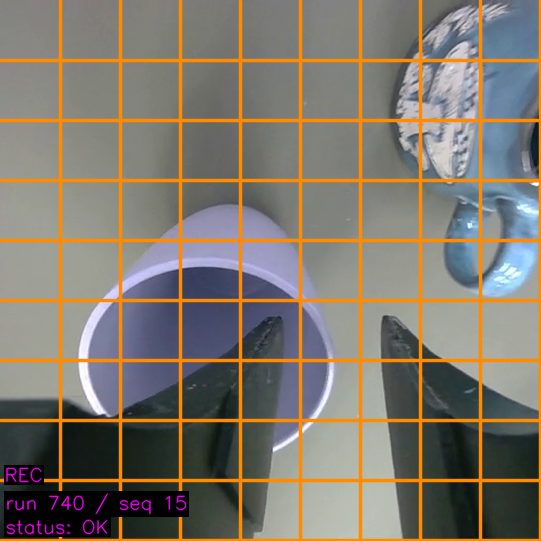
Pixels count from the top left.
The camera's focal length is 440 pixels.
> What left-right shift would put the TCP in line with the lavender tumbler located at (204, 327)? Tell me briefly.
60 mm left.
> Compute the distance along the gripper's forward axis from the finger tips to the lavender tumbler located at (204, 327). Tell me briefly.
Something like 31 mm.
